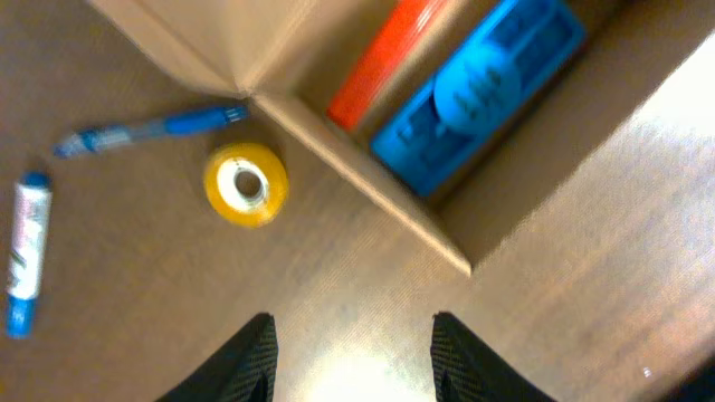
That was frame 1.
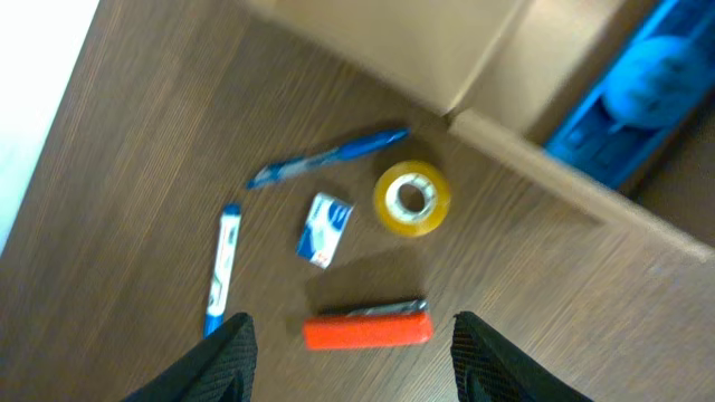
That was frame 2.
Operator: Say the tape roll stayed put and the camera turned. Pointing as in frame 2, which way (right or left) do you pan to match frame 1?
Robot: Right
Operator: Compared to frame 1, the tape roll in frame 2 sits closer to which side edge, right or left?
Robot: Right
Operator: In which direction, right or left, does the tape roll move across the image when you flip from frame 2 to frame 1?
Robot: Left
